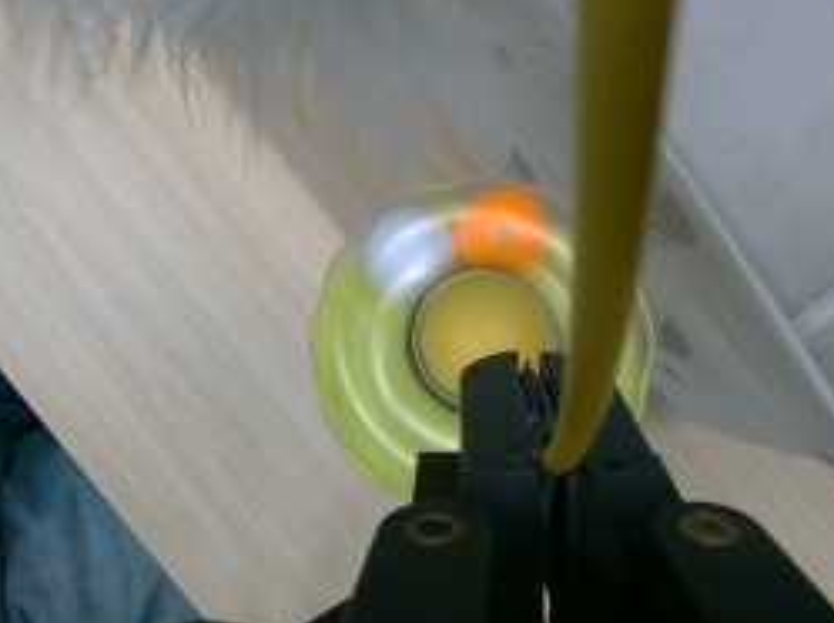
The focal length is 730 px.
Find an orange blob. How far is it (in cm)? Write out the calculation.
Location: (504, 226)
Opposite edges: (457, 227), (547, 227)
Apparent size = 547 - 457 = 90 px
Physical size ≈ 2.0 cm
Distance from the camera = focal length * physical size / apparent size = 730 * 2.0 / 90 = 16.2 cm
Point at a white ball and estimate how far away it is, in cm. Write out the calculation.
Location: (410, 256)
Opposite edges: (366, 252), (453, 252)
Apparent size = 453 - 366 = 87 px
Physical size ≈ 1.9 cm
Distance from the camera = focal length * physical size / apparent size = 730 * 1.9 / 87 = 15.9 cm
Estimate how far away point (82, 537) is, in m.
0.42
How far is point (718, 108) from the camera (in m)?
0.39
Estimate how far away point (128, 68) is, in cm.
38.4
